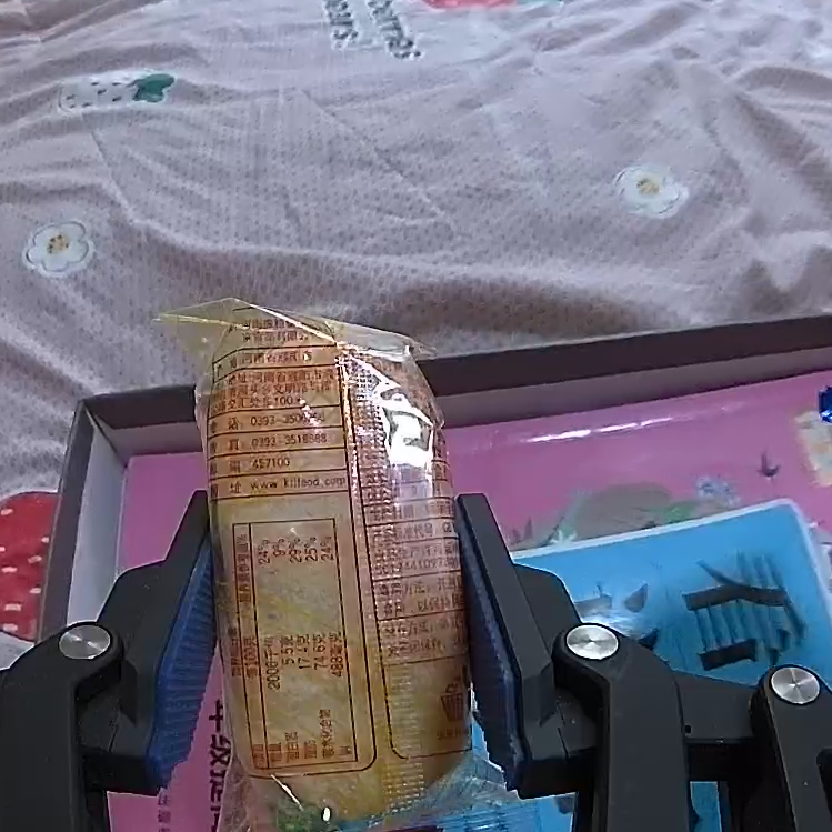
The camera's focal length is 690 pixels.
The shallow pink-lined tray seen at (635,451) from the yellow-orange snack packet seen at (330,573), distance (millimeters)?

~152 millimeters

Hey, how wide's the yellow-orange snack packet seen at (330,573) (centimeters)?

~3.7 centimeters

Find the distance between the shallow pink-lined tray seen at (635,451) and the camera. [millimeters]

~214 millimeters

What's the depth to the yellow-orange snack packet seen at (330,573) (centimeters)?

~9.9 centimeters

